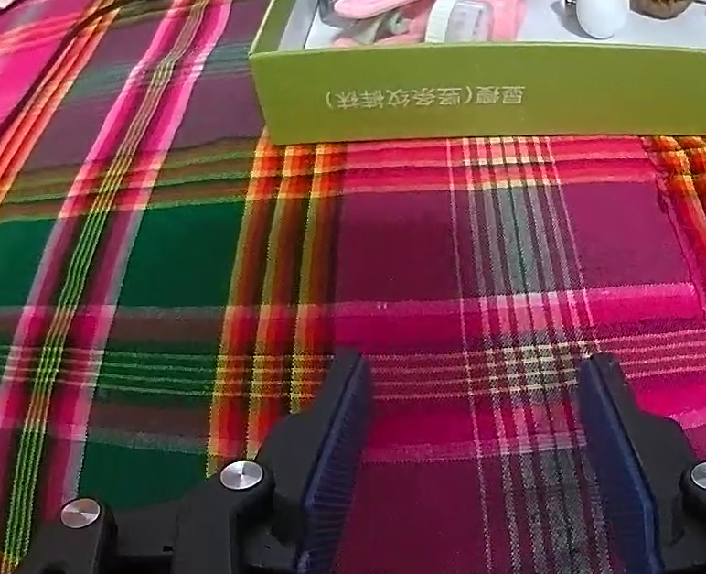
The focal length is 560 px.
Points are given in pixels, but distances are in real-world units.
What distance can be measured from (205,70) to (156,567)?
0.193 m

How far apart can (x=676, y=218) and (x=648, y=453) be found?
90 millimetres

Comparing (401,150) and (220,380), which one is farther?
(401,150)

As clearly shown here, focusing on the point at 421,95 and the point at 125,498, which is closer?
the point at 125,498

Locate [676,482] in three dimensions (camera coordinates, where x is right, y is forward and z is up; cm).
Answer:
(4.7, 7.1, -3.1)

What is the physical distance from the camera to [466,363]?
12.9 cm

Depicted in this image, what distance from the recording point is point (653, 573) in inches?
2.38

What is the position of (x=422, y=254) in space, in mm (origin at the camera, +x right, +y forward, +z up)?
(18, 148, 8)

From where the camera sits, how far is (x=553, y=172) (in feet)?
0.513

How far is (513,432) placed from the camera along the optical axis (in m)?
0.118

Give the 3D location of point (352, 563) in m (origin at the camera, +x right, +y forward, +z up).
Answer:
(-0.003, 0.108, -0.058)

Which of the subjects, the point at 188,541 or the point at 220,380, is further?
the point at 220,380

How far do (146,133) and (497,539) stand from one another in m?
0.177

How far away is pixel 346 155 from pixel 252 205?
0.108ft

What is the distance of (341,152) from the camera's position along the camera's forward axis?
0.173 m

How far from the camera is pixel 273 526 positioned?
78mm

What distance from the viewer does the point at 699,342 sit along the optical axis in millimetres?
119

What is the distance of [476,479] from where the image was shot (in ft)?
0.373

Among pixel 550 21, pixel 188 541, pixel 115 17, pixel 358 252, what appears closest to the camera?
pixel 188 541

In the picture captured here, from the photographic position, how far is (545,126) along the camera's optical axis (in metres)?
0.160

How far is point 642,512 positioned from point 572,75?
4.78 inches

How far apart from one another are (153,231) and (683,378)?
0.154 m

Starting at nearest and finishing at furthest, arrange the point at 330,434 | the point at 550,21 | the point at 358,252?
the point at 330,434 → the point at 358,252 → the point at 550,21
